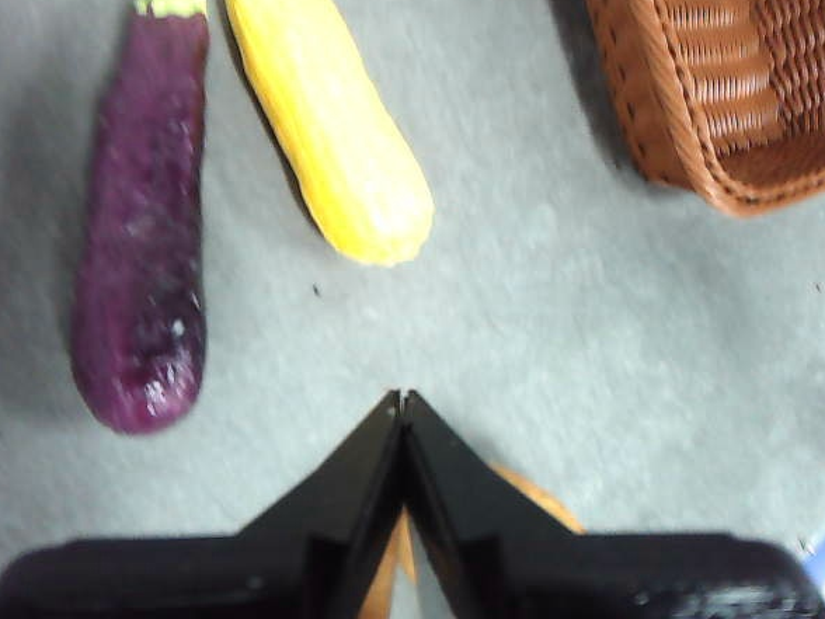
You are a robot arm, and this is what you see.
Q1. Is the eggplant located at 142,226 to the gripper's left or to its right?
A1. Left

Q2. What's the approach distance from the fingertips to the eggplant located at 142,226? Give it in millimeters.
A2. 83 mm

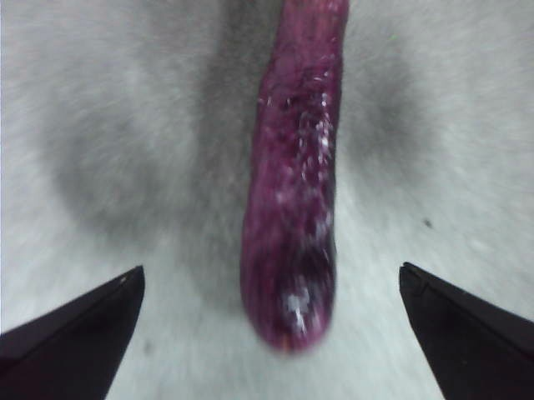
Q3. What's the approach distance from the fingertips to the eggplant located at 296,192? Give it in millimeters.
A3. 32 mm

